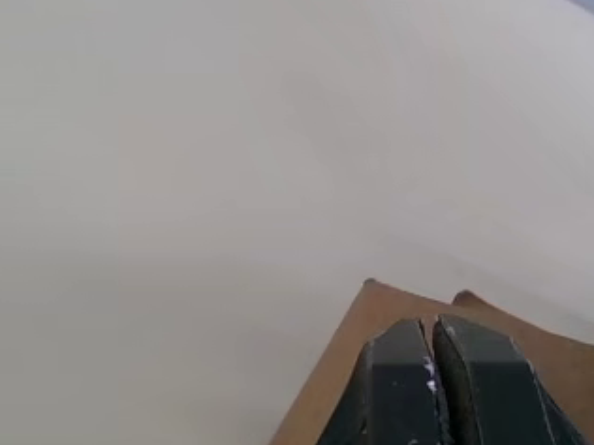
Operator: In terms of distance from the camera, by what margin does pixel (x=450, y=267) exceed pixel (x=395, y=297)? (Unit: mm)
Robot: 123 millimeters
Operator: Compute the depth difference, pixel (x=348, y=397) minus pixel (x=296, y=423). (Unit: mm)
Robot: -63 millimeters
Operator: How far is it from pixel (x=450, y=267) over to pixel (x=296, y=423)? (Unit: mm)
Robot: 119 millimeters
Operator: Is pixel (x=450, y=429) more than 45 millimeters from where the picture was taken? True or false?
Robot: true
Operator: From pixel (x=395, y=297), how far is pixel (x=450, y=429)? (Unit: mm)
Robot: 52 millimeters
